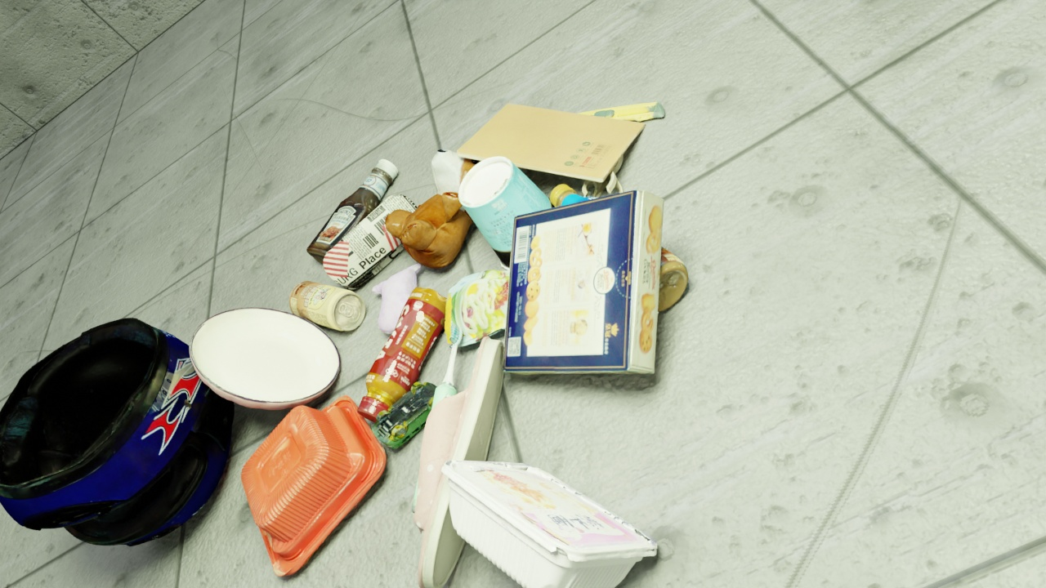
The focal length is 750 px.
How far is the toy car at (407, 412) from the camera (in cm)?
88.2
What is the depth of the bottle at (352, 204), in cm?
120.0
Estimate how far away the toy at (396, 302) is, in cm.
101.8
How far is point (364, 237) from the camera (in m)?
1.053
